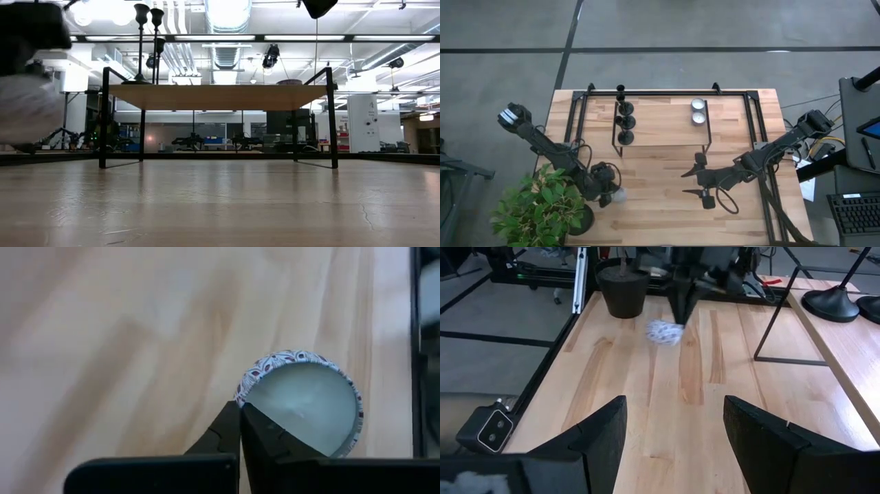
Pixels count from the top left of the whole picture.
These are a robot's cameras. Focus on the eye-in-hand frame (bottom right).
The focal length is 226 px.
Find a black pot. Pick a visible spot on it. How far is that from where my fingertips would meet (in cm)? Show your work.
Where the fingertips would meet: pixel (680, 408), depth ≈ 10.9 cm
Black pot: pixel (622, 292), depth ≈ 45.0 cm
Ahead = object depth - fingertip depth = 45.0 - 10.9 = 34.1 cm
Right of the fingertips ≈ -8.3 cm
Down from the fingertips ≈ -17.6 cm
Distance = √(ahead² + right² + down²) = √(34.1² + (-8.3)² + (-17.6)²) = 39.3 cm
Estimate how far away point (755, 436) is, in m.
0.079
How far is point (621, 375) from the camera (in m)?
0.396
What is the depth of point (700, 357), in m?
0.436
